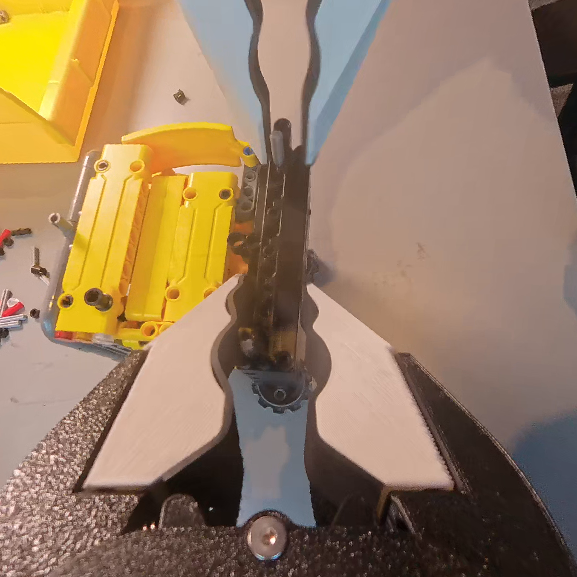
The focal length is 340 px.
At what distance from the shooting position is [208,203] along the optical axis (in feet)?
0.517

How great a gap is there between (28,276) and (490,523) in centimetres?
33.6

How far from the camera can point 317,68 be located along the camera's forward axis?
0.412 ft

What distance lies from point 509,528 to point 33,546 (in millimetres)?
77

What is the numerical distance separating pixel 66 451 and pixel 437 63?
35.8cm

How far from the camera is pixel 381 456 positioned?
66 mm

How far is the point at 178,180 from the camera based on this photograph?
0.164 metres

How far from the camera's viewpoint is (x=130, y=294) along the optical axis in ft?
0.472

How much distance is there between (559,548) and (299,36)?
0.384m

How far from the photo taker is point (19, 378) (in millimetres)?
247

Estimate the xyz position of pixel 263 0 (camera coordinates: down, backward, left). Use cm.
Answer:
(-26.8, -35.1, 2.6)

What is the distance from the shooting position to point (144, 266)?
0.148 meters

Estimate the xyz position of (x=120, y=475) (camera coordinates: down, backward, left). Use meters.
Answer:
(0.035, -0.060, 0.032)

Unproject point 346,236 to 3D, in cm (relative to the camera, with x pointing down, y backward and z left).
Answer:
(-3.6, -25.8, -4.1)

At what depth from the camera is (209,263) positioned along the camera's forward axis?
0.147m

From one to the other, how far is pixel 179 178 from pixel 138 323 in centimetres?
7.0

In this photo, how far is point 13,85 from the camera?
35.0 cm
